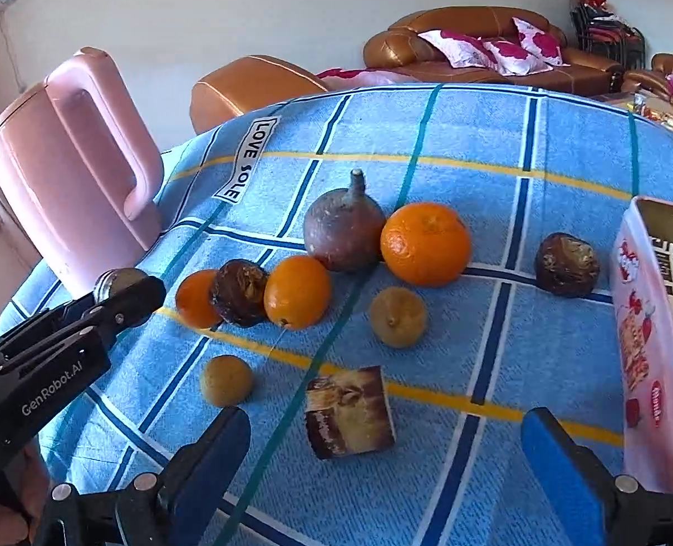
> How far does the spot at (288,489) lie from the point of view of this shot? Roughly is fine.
12 centimeters
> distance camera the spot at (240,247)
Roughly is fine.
25 centimeters
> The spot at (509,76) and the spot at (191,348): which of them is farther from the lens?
The spot at (509,76)
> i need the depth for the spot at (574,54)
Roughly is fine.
202 centimeters
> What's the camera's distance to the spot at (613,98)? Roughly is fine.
114 centimeters
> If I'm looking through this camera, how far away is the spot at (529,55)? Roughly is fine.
173 centimeters
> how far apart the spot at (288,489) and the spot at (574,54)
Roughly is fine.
348 centimeters
